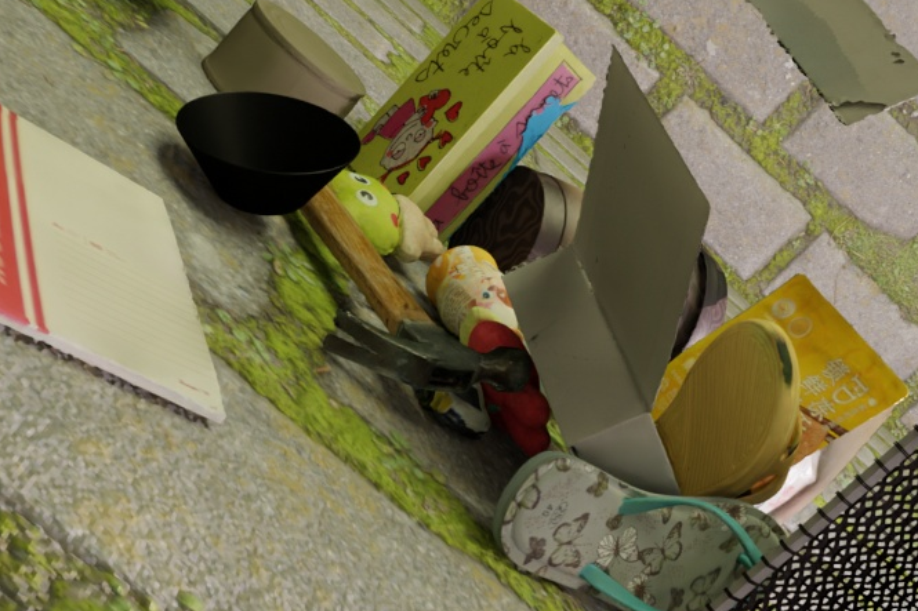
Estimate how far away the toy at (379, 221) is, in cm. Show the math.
Opposite edges: (347, 169), (425, 261)
True span ≈ 9.8 cm
Span in pixels = √((425 − 347)² + (261 − 169)²) = 121 px
Focal length ≈ 1270 px
Distance from the camera = focal length × true span ÷ span in pixels = 1270 × 9.8 ÷ 121 = 102.9 cm
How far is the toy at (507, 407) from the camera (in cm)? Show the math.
Opposite edges: (487, 320), (535, 455)
True span ≈ 10.2 cm
Span in pixels = √((535 − 487)² + (455 − 320)²) = 143 px
Distance from the camera = focal length × true span ÷ span in pixels = 1270 × 10.2 ÷ 143 = 90.6 cm
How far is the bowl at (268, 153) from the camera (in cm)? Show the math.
Opposite edges: (185, 144), (361, 144)
True span ≈ 12.0 cm
Span in pixels = 361 − 185 = 176 px
Distance from the camera = focal length × true span ÷ span in pixels = 1270 × 12.0 ÷ 176 = 86.6 cm
